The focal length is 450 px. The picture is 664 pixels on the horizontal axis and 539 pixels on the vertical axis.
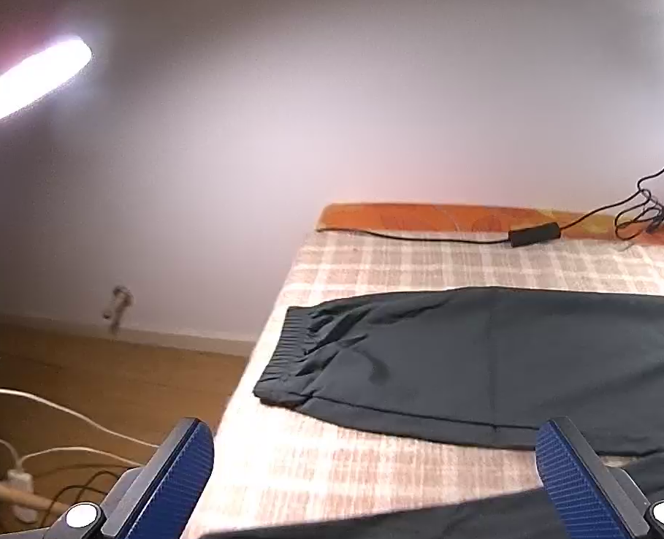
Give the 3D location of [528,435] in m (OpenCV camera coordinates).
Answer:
(0.147, 0.125, 0.300)

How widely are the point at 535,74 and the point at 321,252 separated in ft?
1.160

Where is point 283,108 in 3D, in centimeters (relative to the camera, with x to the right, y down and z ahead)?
(-6.9, -22.1, 59.1)

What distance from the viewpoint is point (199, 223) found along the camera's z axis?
2.398ft

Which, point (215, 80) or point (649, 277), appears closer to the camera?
point (649, 277)

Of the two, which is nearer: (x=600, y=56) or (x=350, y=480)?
(x=350, y=480)

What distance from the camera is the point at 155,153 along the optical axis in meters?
0.669

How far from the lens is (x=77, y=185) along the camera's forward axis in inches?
28.90

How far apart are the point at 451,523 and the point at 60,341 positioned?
3.397 ft

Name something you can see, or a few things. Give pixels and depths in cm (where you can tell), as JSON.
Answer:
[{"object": "white clip-on lamp", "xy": [25, 79]}, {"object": "black jogger pants", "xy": [530, 367], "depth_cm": 35.3}, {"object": "bed", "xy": [384, 266], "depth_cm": 51.4}]

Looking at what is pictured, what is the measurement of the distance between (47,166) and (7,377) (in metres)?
0.533

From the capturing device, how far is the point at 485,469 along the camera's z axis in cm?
28.6

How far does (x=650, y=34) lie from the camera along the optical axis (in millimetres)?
406

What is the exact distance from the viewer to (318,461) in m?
0.310

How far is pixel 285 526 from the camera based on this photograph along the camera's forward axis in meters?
0.261

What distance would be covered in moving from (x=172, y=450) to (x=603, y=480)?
0.092 m

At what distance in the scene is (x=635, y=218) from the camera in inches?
21.46

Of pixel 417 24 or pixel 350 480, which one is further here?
pixel 417 24
